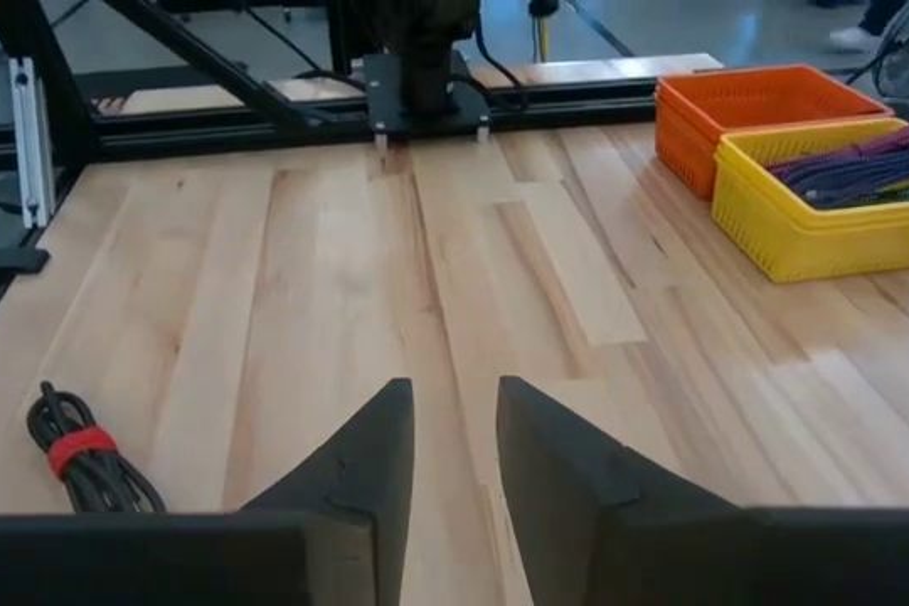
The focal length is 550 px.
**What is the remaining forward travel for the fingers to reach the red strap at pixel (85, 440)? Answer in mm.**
153 millimeters

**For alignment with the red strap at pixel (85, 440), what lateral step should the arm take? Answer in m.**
left 0.186 meters

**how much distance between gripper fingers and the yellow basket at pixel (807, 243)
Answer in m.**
0.366 meters

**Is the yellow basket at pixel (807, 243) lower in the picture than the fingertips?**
no

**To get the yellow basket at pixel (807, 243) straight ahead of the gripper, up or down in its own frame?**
down

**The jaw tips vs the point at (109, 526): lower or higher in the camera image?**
higher

